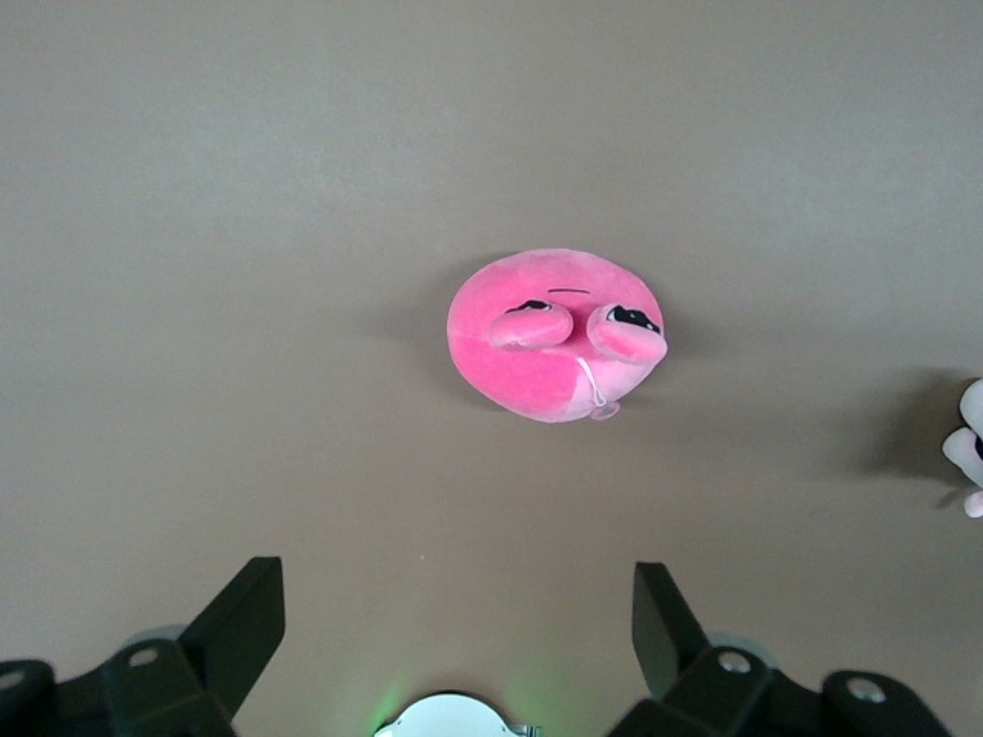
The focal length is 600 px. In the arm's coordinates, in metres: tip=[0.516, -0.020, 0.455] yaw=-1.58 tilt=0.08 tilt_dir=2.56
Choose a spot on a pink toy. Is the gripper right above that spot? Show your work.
Pink toy: pixel (555, 330)
Where the gripper would land: (501, 384)
Error right in the picture ≈ 0.042 m
Error up in the picture ≈ 0.051 m
Picture right, in the arm's axes = (cos(yaw), sin(yaw)) = (cos(-1.58), sin(-1.58)) = (-0.009, -1.000)
Picture up, in the arm's axes = (-sin(yaw), cos(yaw)) = (1.000, -0.009)
Move = error right × picture right + error up × picture up = 0.042 × (-0.009, -1.000) + 0.051 × (1.000, -0.009) = (0.051, -0.042) m
Target = tip + move = (0.516, -0.020) + (0.051, -0.042) = (0.567, -0.062) m
Length of the move = √(0.051² + (-0.042)²) = 0.066 m
Lined up (within 0.02 m)? 0.066 ≥ 0.02, so no
